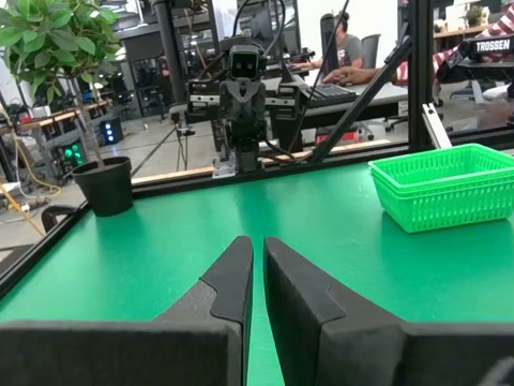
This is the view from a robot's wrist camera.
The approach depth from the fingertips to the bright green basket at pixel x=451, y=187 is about 29.9cm.
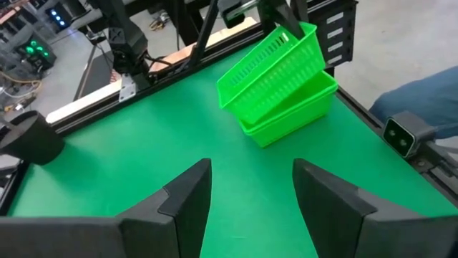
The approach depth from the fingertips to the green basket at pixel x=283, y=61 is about 24.2cm.
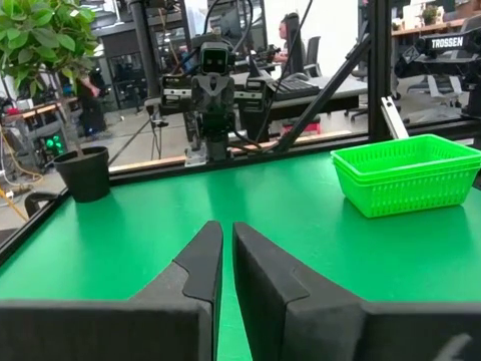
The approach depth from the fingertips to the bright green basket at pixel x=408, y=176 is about 30.0cm.
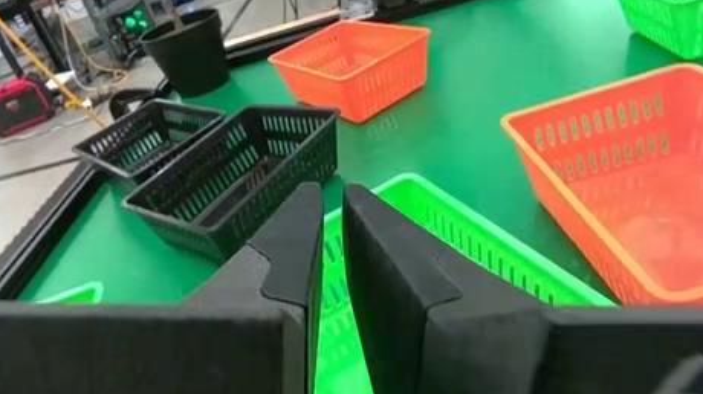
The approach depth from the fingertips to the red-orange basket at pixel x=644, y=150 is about 19.4cm.
